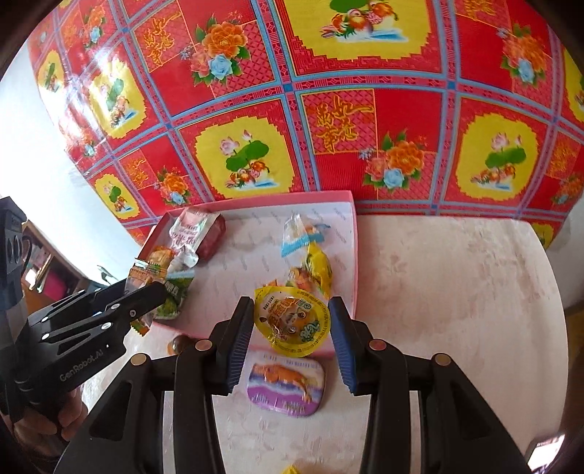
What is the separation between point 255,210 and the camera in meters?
0.28

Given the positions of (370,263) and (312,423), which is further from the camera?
(370,263)

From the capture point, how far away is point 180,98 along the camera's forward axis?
17.8cm

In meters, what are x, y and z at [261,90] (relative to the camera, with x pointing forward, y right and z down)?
(0.168, -0.028, -0.140)

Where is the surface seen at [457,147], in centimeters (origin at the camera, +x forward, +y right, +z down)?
(16.1, 16.2, -9.5)

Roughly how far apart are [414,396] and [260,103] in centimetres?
28.3

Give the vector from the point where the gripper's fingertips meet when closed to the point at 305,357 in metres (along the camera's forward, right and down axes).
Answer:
(0.028, 0.009, 0.052)

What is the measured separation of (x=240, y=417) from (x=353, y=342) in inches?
5.54

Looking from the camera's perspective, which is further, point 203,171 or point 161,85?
point 203,171

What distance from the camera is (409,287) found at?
7.27 inches

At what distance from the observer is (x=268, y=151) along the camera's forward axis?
22.1cm

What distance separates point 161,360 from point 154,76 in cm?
25.9

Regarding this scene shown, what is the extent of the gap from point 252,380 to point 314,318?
0.09 m

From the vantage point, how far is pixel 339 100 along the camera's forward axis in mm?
164

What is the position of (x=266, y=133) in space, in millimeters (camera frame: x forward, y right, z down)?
(205, -26, -110)

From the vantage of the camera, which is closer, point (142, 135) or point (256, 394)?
point (256, 394)

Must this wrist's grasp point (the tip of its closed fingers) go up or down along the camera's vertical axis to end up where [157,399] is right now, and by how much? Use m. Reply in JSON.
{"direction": "down", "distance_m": 0.021}

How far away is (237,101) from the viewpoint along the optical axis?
17.9 cm

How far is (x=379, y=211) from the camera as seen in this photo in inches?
9.99

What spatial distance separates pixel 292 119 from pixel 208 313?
21.1cm

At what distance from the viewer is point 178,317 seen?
0.22 m

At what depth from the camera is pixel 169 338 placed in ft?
0.67

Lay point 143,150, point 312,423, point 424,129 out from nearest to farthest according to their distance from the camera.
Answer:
point 312,423, point 424,129, point 143,150

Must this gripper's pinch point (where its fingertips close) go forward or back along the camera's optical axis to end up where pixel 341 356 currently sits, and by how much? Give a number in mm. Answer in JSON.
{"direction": "back", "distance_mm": 48}

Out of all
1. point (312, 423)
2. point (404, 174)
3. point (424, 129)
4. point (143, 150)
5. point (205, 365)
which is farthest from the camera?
point (143, 150)

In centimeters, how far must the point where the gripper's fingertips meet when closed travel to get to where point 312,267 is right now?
6.7

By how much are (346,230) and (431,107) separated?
0.519 feet
